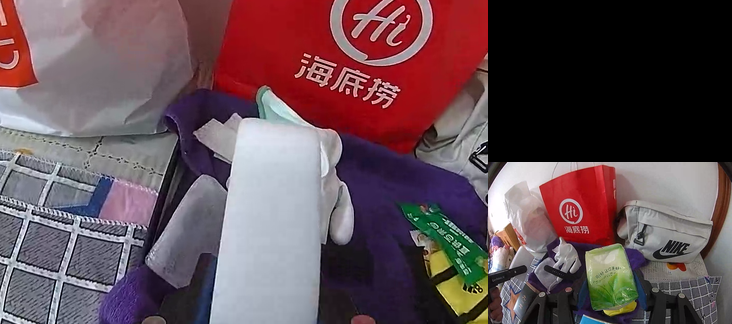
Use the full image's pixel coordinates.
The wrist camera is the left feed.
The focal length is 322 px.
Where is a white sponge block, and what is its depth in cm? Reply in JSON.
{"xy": [269, 237], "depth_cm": 9.0}
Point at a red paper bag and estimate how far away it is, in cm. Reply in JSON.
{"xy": [366, 3], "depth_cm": 20.2}
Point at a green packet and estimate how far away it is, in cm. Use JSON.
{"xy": [447, 237], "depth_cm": 27.8}
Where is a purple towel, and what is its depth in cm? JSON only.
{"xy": [387, 185], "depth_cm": 32.2}
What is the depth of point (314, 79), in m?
0.264
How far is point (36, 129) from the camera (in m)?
0.226
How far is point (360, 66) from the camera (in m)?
0.247
